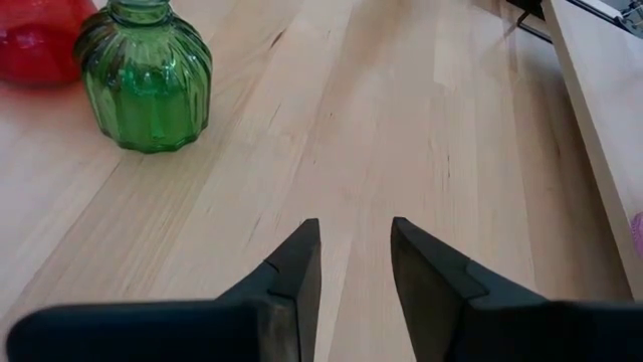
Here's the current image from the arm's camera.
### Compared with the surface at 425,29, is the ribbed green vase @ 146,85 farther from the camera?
No.

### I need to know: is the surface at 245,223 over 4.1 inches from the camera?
Yes.

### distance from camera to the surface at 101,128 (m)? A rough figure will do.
0.18 meters.

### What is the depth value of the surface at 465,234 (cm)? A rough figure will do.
23 centimeters.

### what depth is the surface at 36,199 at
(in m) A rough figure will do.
0.16 meters.

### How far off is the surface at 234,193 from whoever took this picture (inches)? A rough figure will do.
8 inches.

